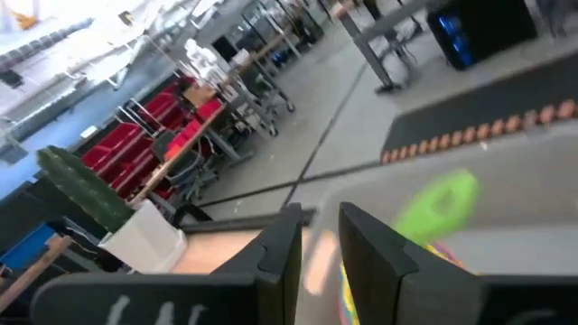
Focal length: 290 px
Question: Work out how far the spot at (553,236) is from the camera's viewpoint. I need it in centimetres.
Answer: approximately 19.5 cm

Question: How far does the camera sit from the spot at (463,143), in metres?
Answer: approximately 1.486 m

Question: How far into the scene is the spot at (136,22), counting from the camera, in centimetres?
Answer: approximately 464.5 cm

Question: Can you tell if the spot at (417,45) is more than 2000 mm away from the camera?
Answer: yes

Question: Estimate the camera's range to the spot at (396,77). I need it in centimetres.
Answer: approximately 254.7 cm

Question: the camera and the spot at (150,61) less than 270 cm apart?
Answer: no

